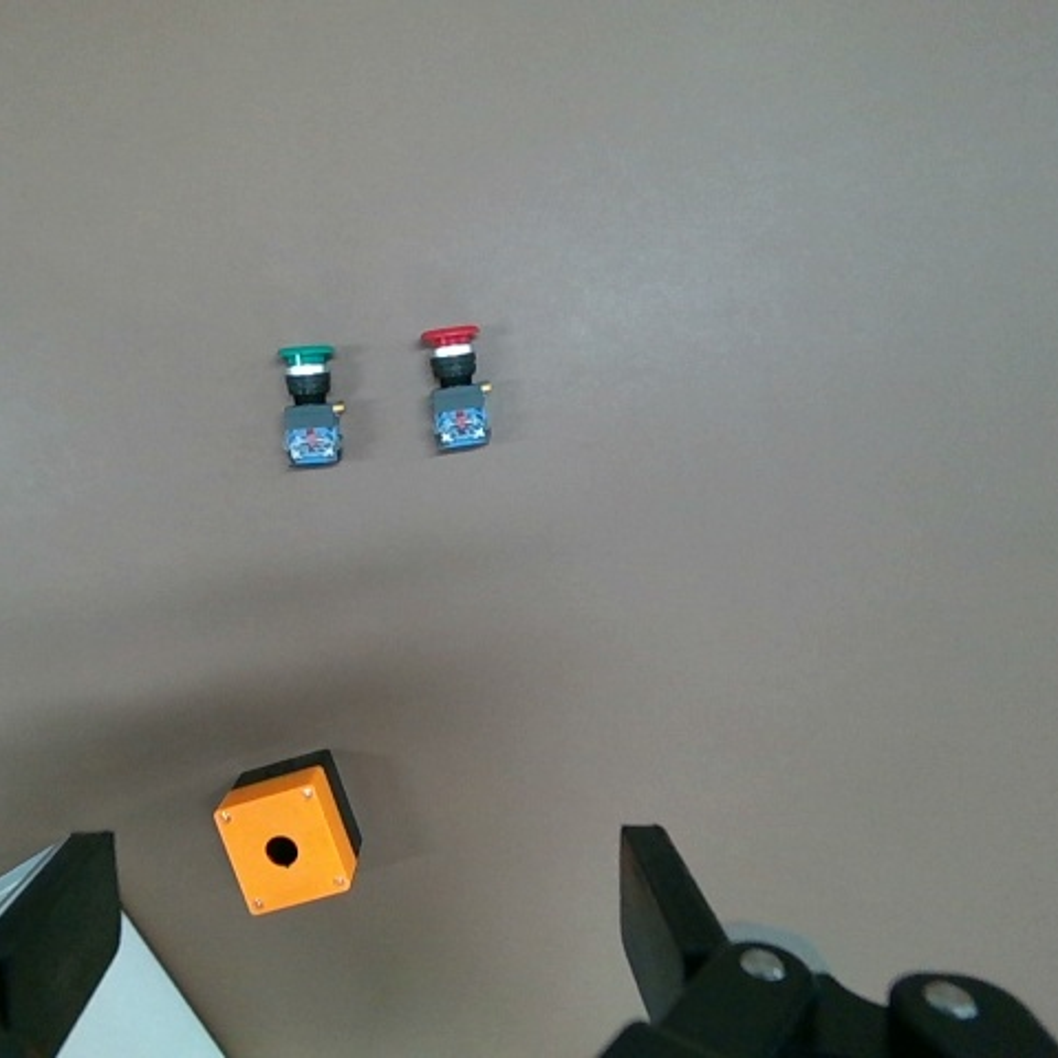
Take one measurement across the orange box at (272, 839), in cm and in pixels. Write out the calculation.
Real size ≈ 8.7 cm
Opposite edges: (228, 855), (351, 813)
Size in pixels = √((351 − 228)² + (855 − 813)²) = 130 px
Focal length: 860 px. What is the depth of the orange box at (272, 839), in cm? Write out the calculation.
Depth = focal length × real size / size in pixels = 860 × 8.7 / 130 = 57.6 cm
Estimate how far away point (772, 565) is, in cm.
57.9
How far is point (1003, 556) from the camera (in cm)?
56.7
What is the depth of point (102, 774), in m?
0.634
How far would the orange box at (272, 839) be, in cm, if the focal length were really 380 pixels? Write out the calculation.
Depth = focal length × real size / size in pixels = 380 × 8.7 / 130 = 25.4 cm
